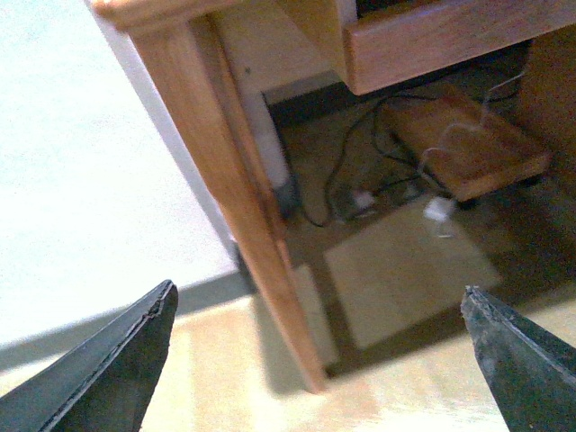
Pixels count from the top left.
<question>What's the camera's distance to point (50, 144)?
(A) 30.8cm
(B) 54.5cm
(C) 17.4cm
(D) 96.3cm</question>
<answer>(B)</answer>
<question>Does point (71, 66) lie beyond 120cm of the camera?
(A) No
(B) Yes</question>
<answer>(A)</answer>
<question>How far does point (224, 322) lie from the point of view of this shot?
(A) 88.9cm
(B) 168.9cm
(C) 321.2cm
(D) 610.7cm</question>
<answer>(A)</answer>
<question>What is the distance between point (224, 284) and point (50, 144), measured point to point?
(A) 47.0cm
(B) 167.6cm
(C) 316.5cm
(D) 88.7cm</question>
<answer>(A)</answer>
<question>Estimate how far from the lens point (364, 23) is.
(A) 11.8cm
(B) 48.7cm
(C) 24.0cm</question>
<answer>(C)</answer>
<question>In this picture, how far from the camera is point (378, 417)?
(A) 35.5cm
(B) 66.9cm
(C) 18.8cm</question>
<answer>(B)</answer>
<question>Could you tell me how far apart point (537, 171) and point (71, 66) really are?
(A) 102.4cm
(B) 65.0cm
(C) 26.2cm
(D) 41.3cm</question>
<answer>(A)</answer>
